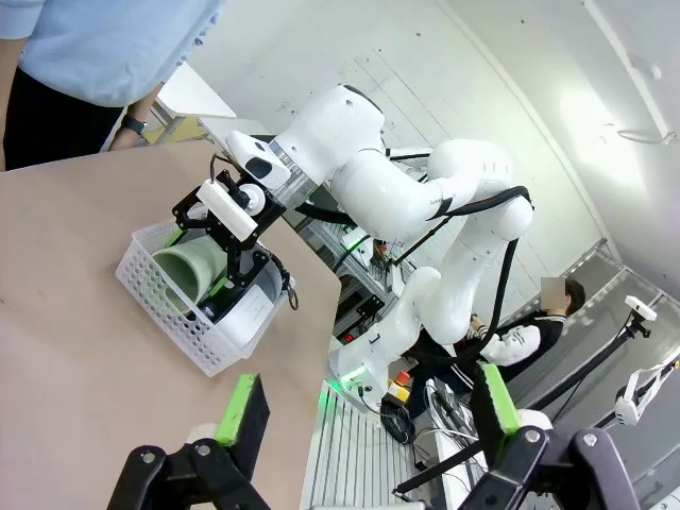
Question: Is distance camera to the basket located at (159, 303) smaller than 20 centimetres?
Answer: nope

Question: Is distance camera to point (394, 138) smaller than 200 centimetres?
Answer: nope

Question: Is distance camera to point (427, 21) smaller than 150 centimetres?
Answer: nope

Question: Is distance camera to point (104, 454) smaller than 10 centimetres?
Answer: nope

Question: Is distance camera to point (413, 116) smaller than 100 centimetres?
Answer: nope

